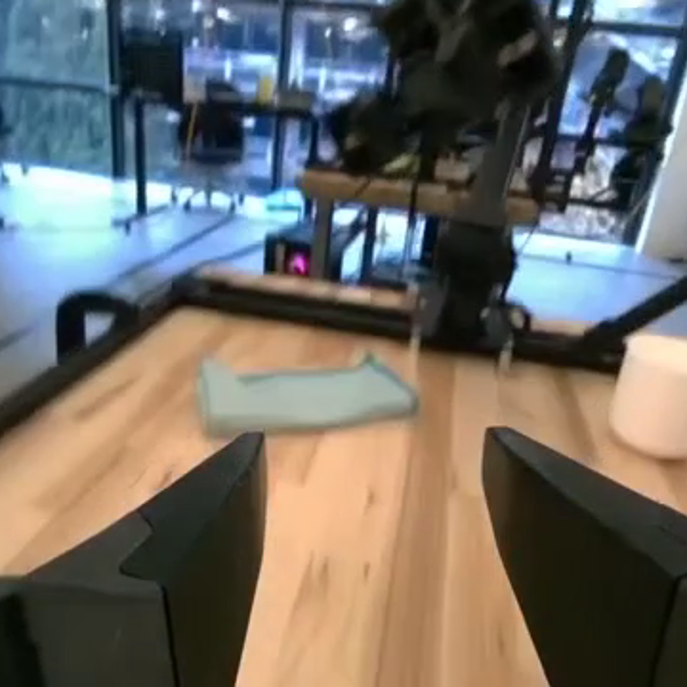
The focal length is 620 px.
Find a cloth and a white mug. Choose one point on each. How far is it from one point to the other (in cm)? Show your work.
Cloth: at (315, 399), depth ≈ 58.7 cm
White mug: at (676, 373), depth ≈ 53.0 cm
Difference in the image plane ≈ 31.3 cm
Depth difference = 58.7 - 53.0 = 5.7 cm
Straight-line distance = √(difference in the image plane² + depth difference²) = √(31.3² + 5.7²) = 31.8 cm
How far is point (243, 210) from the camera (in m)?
4.443
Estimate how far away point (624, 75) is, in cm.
216.6
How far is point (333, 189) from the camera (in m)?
2.012
